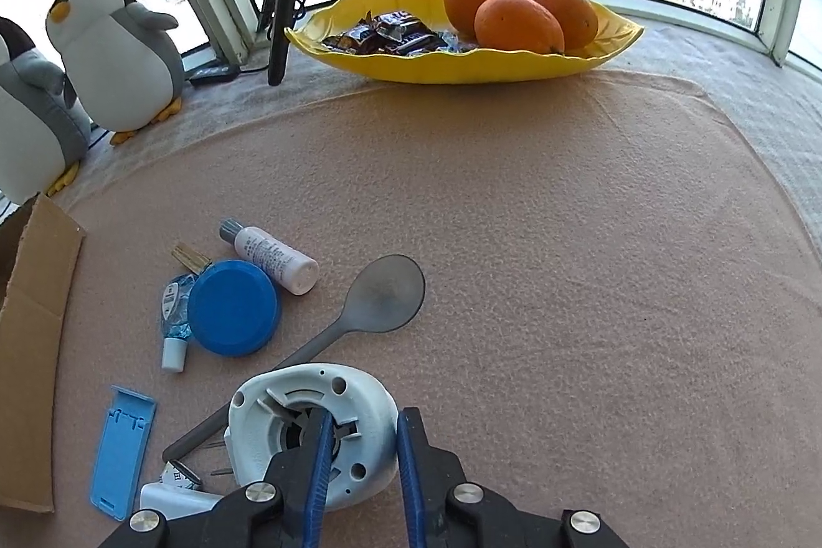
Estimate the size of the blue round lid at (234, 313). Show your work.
True span ≈ 4.8 cm
Opposite edges: (234, 260), (234, 355)
Apparent span = 355 − 260 = 95 px
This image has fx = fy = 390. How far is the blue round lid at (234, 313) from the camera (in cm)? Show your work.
Distance from the camera = focal length × true span / apparent span = 390 × 4.8 / 95 = 19.7 cm
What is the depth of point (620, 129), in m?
0.207
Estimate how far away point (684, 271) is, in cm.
15.6
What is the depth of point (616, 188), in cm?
18.7
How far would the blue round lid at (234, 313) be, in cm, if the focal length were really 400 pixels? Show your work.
Distance from the camera = focal length × true span / apparent span = 400 × 4.8 / 95 = 20.2 cm
